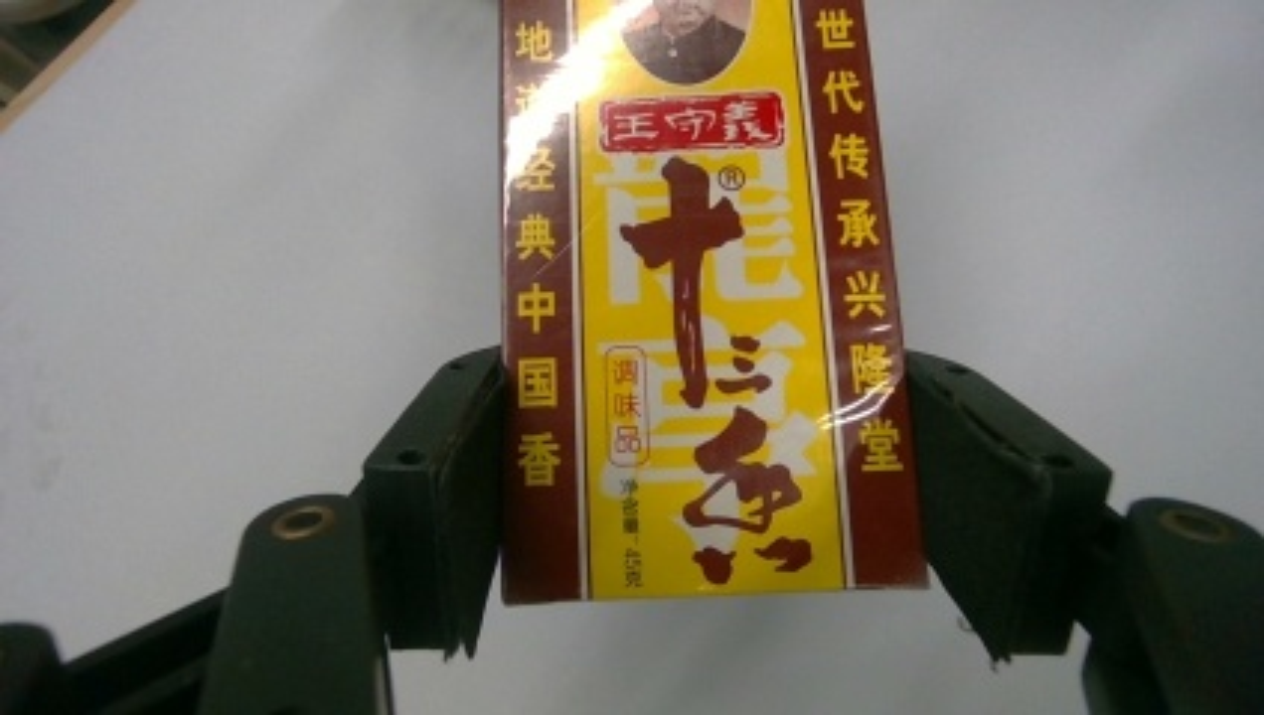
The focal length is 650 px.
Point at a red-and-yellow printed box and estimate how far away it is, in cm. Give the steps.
Location: (713, 469)
Endpoints: (506, 301), (897, 299)
Span in the image = sqrt((897 - 506)^2 + (301 - 299)^2) = 391 px
Actual span ≈ 5.1 cm
Distance from the camera = focal length * actual span / span in the image = 650 * 5.1 / 391 = 8.5 cm
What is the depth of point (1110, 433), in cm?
15.0
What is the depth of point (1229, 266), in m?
0.155
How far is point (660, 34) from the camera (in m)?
0.093
